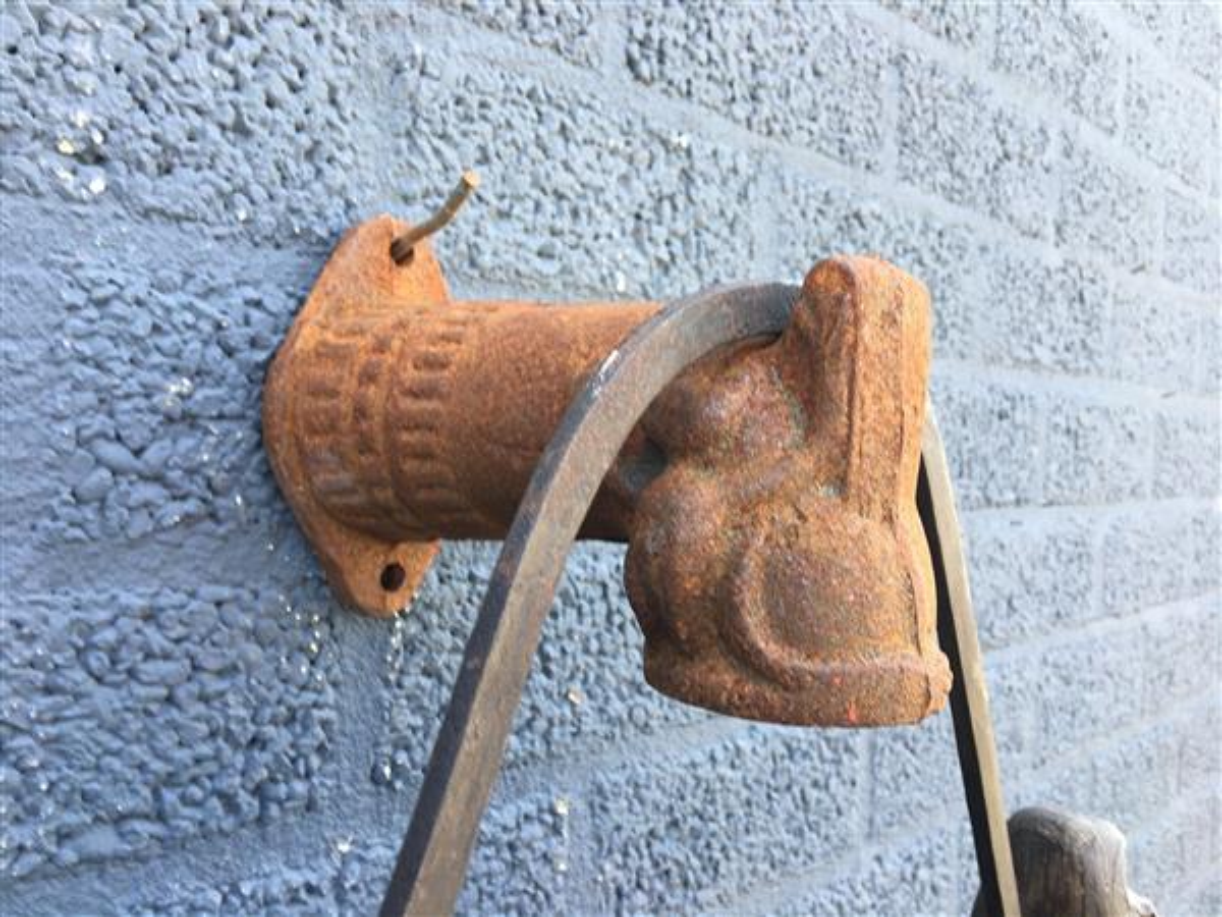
Distance (the rusty metal spout at (687, 488), the gargoyle head spout at (797, 518))	3 cm
width of the rusty metal spout at (687, 488)	8 cm
width of the gargoyle head spout at (797, 518) in scene	6 cm
the gargoyle head spout at (797, 518) maximum length	10 cm
the rusty screw z-depth	60 cm
